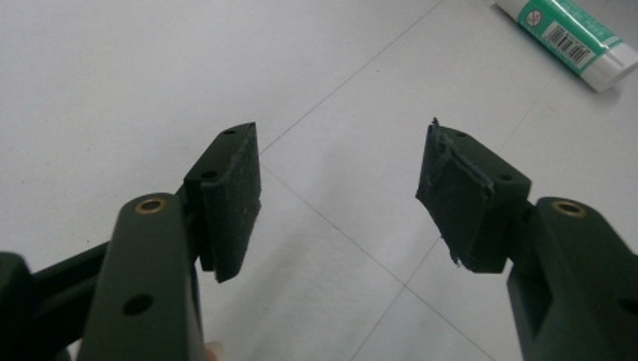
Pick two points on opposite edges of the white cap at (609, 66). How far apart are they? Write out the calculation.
True size ≈ 1.7 cm
Endpoints: (601, 55), (619, 79)
Apparent size = √((619 − 601)² + (79 − 55)²) = 30 px
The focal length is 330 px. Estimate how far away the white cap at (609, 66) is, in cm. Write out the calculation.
Distance = focal length × true size / apparent size = 330 × 1.7 / 30 = 18.7 cm
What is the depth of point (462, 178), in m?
0.09
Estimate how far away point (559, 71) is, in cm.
21.0
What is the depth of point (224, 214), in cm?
7.9
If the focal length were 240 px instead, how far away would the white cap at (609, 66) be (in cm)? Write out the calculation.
Distance = focal length × true size / apparent size = 240 × 1.7 / 30 = 13.6 cm
